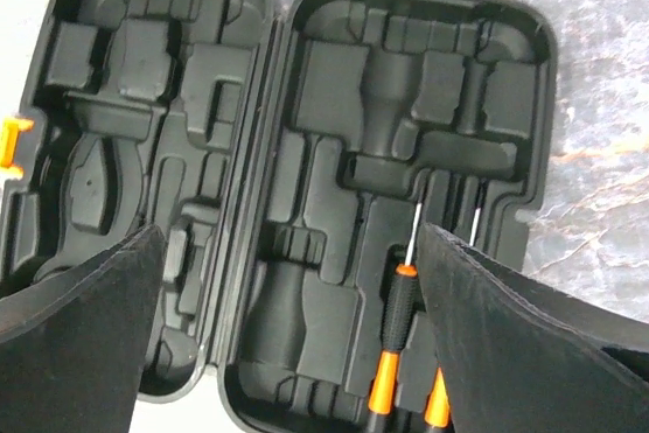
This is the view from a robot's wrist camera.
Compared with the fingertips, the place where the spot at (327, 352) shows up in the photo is lower.
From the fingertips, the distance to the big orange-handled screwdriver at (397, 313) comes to 13.9cm.
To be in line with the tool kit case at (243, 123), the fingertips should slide 2.7cm left.
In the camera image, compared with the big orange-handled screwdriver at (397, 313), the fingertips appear higher.
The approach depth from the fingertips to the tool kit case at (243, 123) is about 12.1cm.
